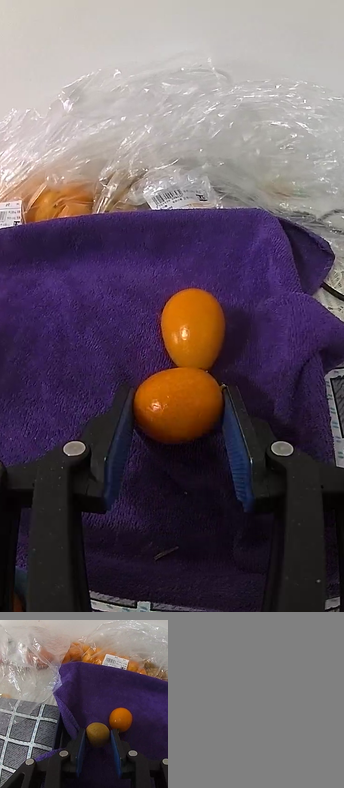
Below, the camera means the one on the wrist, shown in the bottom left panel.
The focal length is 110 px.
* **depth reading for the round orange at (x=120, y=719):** 0.137 m
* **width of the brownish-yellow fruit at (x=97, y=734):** 0.024 m
